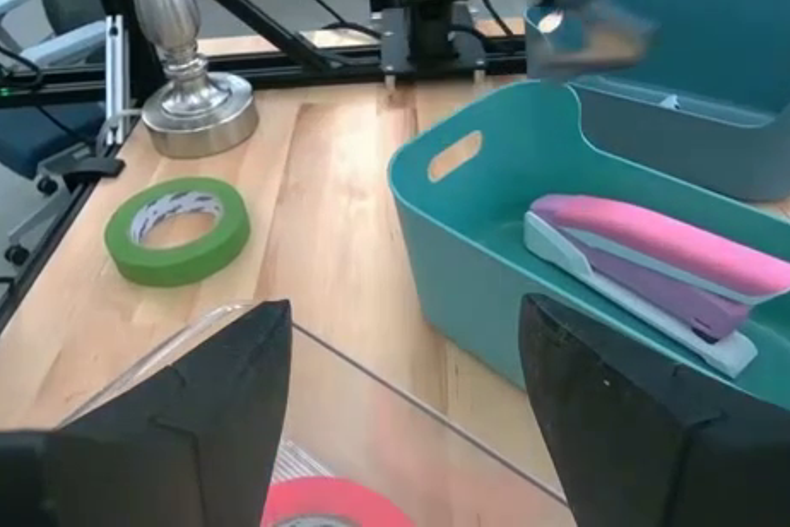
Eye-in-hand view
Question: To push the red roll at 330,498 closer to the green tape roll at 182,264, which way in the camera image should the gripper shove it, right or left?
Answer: Left.

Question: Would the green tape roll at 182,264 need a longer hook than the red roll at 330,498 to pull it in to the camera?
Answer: Yes.

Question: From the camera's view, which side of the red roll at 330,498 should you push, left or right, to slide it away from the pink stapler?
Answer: Right.

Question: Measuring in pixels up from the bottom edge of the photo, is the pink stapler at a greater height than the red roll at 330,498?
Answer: Yes.

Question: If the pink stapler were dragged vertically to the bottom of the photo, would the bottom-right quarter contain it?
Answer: Yes.

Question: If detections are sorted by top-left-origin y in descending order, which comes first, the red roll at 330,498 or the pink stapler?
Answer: The red roll.

